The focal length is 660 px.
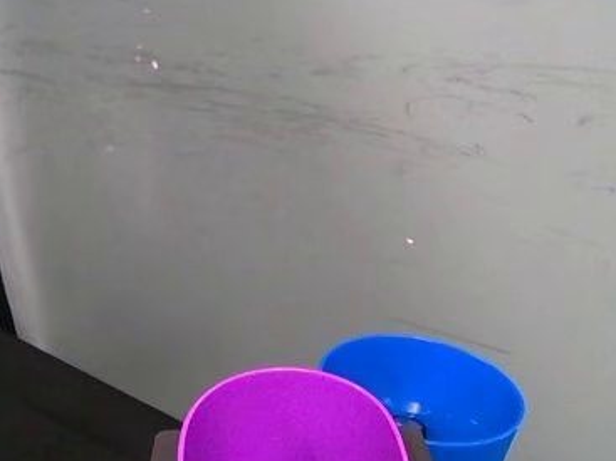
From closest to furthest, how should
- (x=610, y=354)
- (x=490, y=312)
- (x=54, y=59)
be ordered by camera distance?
(x=610, y=354) → (x=490, y=312) → (x=54, y=59)

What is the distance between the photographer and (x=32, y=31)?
2.690 feet

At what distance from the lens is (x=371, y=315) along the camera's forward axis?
70.3 cm

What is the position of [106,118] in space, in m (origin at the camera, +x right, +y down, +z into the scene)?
(-0.251, -0.140, 0.803)

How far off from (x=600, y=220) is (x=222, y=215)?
0.391 m

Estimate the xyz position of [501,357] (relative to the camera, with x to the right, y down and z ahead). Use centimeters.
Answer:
(18.1, 12.1, 64.5)

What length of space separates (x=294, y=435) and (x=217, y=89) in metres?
0.580

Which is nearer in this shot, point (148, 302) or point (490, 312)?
point (490, 312)

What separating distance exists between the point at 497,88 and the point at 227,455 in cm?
46.7

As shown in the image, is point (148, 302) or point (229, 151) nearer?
point (229, 151)

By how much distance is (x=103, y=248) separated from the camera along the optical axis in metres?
0.894

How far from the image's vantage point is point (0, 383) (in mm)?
480

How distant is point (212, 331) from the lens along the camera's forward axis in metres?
0.840

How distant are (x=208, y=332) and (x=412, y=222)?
0.333 m

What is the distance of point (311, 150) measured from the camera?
67.1 cm

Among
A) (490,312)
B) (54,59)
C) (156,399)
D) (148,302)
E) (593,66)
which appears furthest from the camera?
(156,399)

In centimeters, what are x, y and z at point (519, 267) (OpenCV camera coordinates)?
(18.5, 3.3, 60.4)

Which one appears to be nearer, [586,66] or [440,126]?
[586,66]

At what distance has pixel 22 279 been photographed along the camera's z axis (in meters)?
1.019

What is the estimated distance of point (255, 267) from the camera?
30.05 inches

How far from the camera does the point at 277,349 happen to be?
2.592ft

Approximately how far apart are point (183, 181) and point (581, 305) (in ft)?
1.445

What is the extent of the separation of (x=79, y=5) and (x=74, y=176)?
0.228 meters
